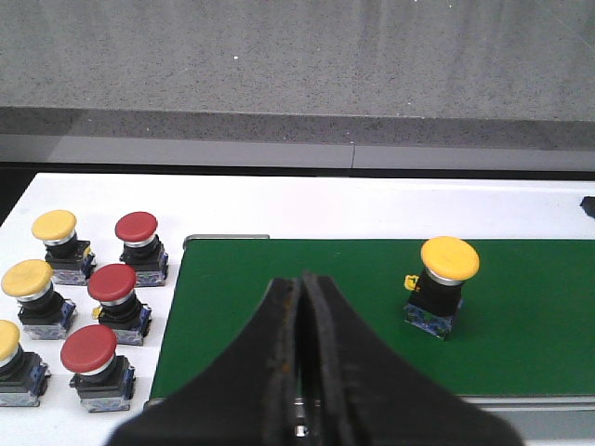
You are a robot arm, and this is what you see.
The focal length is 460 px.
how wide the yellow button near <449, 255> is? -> From the image, the width of the yellow button near <449, 255> is estimated at 3.8 centimetres.
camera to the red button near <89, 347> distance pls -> The depth of the red button near <89, 347> is 33.5 centimetres.
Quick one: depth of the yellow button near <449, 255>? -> The yellow button near <449, 255> appears at a camera distance of 32.0 centimetres.
